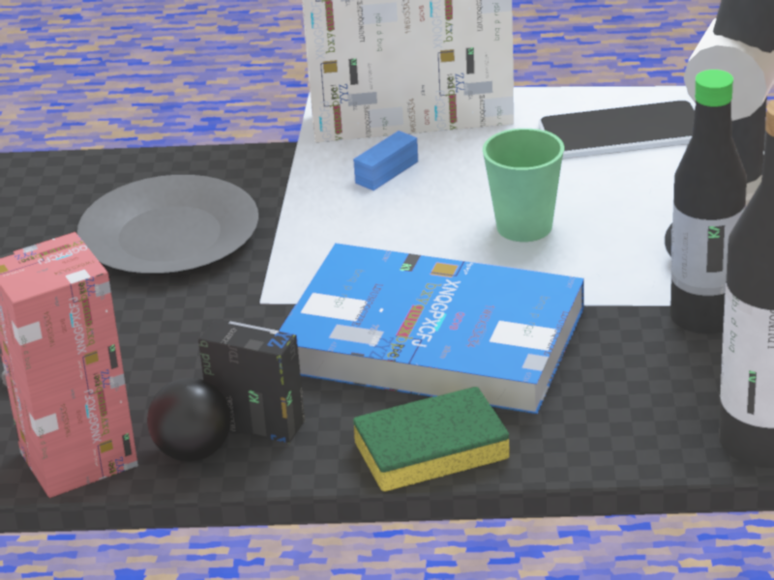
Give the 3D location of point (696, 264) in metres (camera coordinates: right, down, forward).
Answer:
(0.258, -0.021, 1.742)

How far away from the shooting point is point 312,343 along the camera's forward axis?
174.5 centimetres

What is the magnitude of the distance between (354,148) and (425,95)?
87 mm

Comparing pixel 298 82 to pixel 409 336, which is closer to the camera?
pixel 409 336

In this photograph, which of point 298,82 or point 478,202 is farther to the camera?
point 298,82

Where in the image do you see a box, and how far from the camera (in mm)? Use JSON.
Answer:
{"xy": [64, 364], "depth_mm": 1590}

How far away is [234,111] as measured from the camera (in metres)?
3.718

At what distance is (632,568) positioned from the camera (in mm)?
2680

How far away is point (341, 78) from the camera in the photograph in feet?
6.696

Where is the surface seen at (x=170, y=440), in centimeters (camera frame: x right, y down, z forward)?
(-17.0, 11.8, 163.8)

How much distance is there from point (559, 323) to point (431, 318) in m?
0.108

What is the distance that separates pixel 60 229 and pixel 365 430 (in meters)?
0.463

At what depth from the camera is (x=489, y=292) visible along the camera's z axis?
5.883ft

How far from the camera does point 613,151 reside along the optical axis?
2.030m

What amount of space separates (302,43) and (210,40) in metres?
0.178

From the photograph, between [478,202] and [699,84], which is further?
[478,202]

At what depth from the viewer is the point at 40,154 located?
6.862 ft

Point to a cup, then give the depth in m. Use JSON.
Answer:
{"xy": [523, 181], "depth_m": 1.863}

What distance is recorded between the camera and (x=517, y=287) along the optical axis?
1.797 metres
